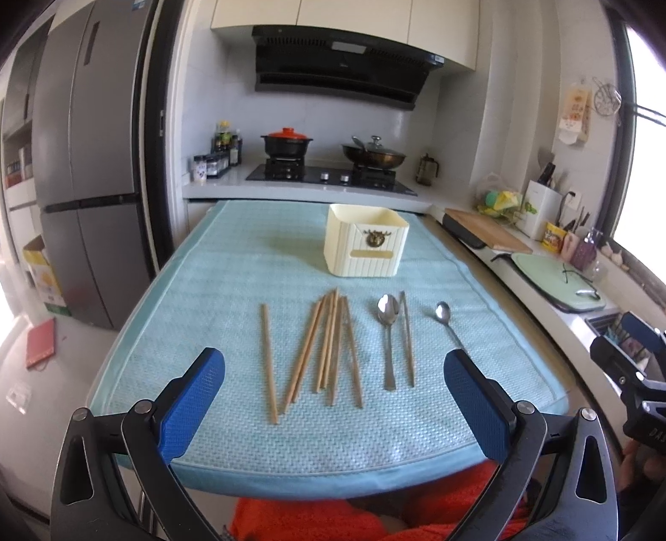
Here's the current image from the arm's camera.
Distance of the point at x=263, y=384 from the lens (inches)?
12.2 in
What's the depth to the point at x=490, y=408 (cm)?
6.7 cm
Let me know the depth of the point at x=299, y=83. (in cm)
110.8 cm
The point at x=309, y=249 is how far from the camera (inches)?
25.6 in
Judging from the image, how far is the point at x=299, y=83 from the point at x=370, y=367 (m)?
1.360 m
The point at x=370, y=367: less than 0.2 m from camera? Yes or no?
no
